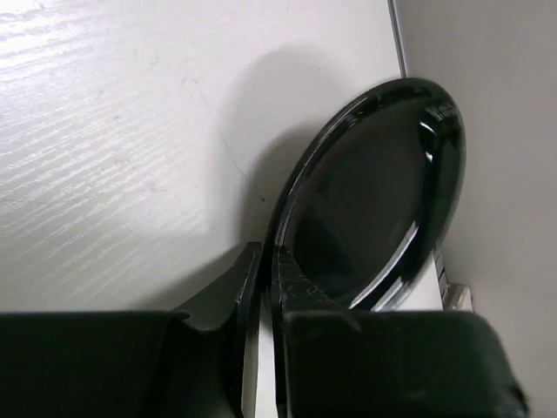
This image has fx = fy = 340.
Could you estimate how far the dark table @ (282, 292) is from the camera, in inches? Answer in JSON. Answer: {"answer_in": null}
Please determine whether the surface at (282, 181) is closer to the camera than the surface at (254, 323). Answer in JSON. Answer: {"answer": false}
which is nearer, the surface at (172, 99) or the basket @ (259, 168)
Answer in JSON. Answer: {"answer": null}
